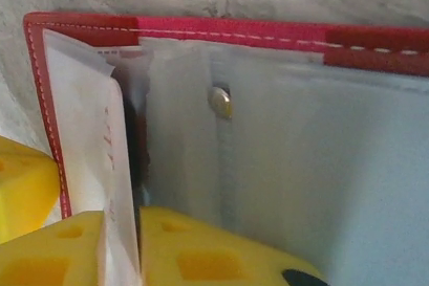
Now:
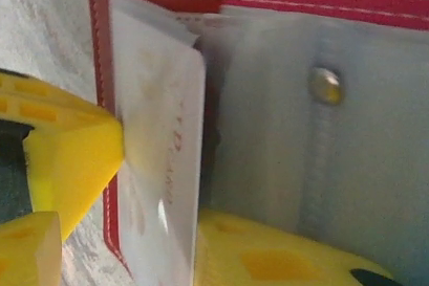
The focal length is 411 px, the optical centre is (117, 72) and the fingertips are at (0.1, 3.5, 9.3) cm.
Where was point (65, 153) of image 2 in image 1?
[16, 196]
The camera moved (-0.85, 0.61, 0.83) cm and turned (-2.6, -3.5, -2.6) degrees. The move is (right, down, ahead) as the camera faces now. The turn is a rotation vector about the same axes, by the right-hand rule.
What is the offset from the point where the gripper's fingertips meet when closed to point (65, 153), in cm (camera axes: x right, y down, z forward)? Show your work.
Match in image 1: (16, 196)
Lens distortion: small
With the camera's turn undone = (16, 196) rotated by (2.6, 3.5, 2.6) degrees = (38, 170)
Parallax in x = 38 - 65 = -27 px
Pixels from centre = 38 - 117 = -79 px
Depth = (focal length * move right - pixels from centre * move ahead) / parallax = (411 * (-0.85) - (-79) * 0.83) / (-27) = (-349.35 - (-65.57)) / (-27) = -283.78 / (-27) = 10.5 cm
Right of the camera = (x - centre x) * depth / focal length = (65 - 117) * 10.5 / 411 = -1.3 cm
Down from the camera = (y - centre y) * depth / focal length = (153 - 72) * 10.5 / 411 = 2.1 cm
From the fingertips = (right, down, depth) - fingertips = (-1.3, 2.1, 10.5) - (0.1, 3.5, 9.3) = (-1.4, -1.4, 1.2) cm
Between the fingers? no
